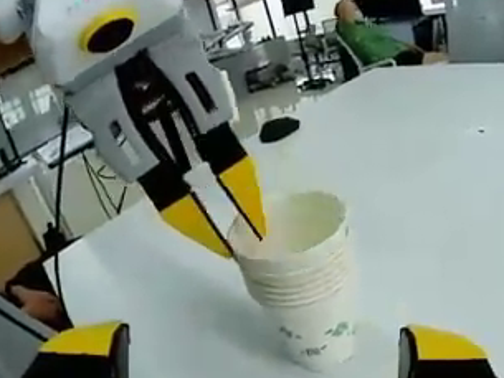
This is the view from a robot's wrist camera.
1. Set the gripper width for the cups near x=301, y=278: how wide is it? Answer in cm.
6.4 cm
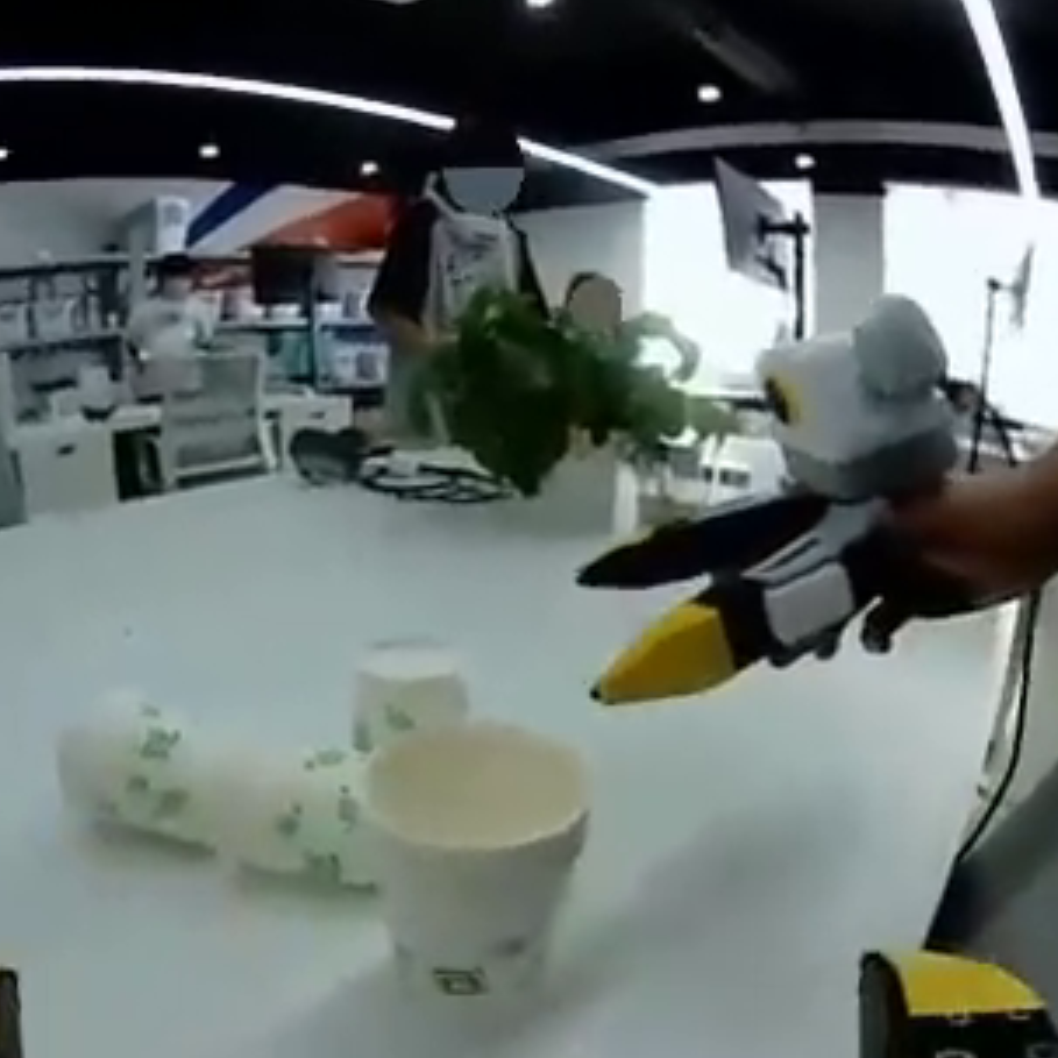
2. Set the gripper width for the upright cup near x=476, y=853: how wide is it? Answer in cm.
6.4 cm
